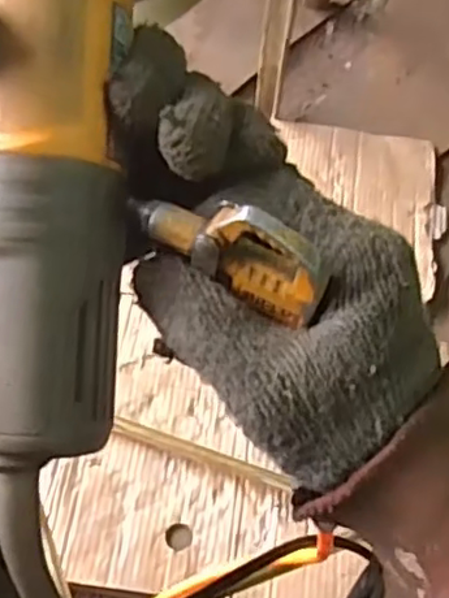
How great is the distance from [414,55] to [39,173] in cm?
100.9

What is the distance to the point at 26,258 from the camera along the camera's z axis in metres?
0.255

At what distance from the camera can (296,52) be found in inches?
46.81

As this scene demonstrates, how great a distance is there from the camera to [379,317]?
0.255m

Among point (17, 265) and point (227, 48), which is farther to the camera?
point (227, 48)

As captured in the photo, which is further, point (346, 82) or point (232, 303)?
point (346, 82)

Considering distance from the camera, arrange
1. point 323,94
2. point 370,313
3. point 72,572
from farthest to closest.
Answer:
1. point 323,94
2. point 72,572
3. point 370,313

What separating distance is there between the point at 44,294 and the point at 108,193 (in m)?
0.045

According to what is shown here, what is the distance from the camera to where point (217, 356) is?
25.8 centimetres

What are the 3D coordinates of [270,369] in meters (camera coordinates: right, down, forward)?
(0.015, 0.023, 0.254)

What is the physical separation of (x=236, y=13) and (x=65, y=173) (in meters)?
1.034

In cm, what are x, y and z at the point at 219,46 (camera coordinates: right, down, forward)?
(-0.8, -38.6, 115.8)

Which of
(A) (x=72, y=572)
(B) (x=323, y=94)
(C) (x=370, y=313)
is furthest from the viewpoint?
(B) (x=323, y=94)

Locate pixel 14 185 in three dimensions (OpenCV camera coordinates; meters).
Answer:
(-0.070, -0.038, 0.257)

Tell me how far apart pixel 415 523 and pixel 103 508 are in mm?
536

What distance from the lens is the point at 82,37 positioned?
0.861 ft

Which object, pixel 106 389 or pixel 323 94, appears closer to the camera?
pixel 106 389

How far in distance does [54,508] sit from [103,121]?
1.823 ft

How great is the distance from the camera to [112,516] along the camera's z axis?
2.446 feet

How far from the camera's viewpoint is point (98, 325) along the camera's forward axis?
0.270m

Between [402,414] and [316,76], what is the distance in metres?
0.975

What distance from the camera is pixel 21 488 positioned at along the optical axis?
263 millimetres

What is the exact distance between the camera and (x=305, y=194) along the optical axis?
0.884 ft
